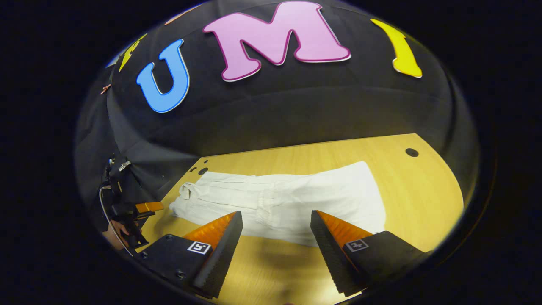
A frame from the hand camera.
The range from the camera to the trousers @ column 296, row 199 is 27.8 centimeters.
Looking through the camera, the point at column 336, row 116 is about 39.4 centimeters away.
As far as I can tell, the point at column 369, row 164 is 31.7 centimeters from the camera.
The actual distance between the point at column 379, row 169 and the trousers @ column 296, row 199 is close to 25.2 centimeters.
Seen from the camera, the point at column 289, row 138 lies at a depth of 50.4 centimeters.
The picture puts the point at column 183, row 99 at a depth of 39.3 centimeters.
The point at column 379, row 169 appears at a camera distance of 28.7 centimeters.
The distance from the point at column 336, row 116 to the point at column 289, row 138 is 19.6 centimeters.
